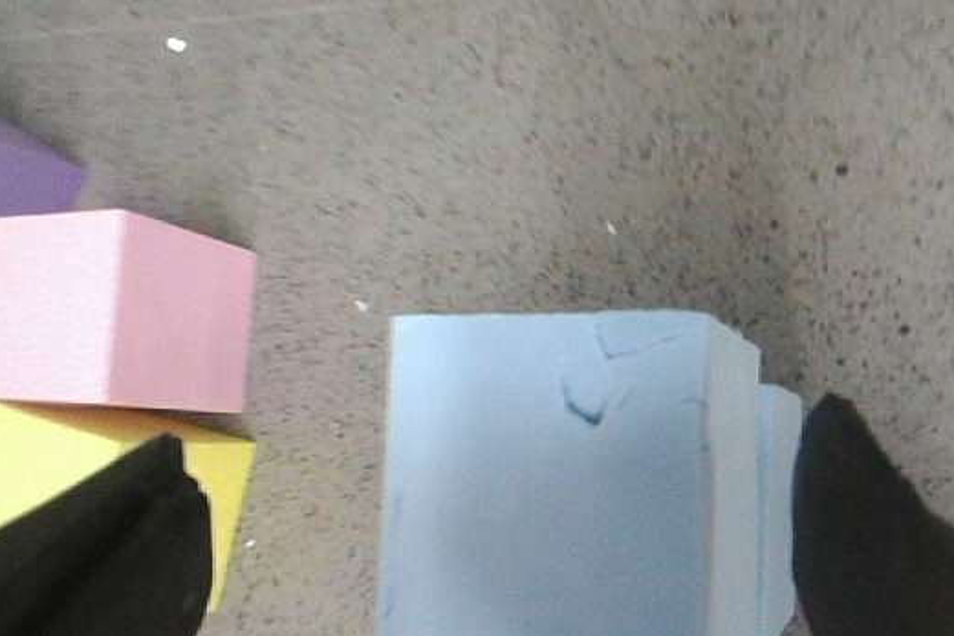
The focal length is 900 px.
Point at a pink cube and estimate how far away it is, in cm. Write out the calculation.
Pixel: (114, 307)
Edge pixels: (108, 404), (120, 210)
Apparent span = √((120 - 108)² + (404 - 210)²) = 194 px
Actual span ≈ 5.9 cm
Depth = focal length · actual span / apparent span = 900 · 5.9 / 194 = 27.4 cm
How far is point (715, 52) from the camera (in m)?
0.273
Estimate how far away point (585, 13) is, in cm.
29.3
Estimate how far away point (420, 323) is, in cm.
16.4
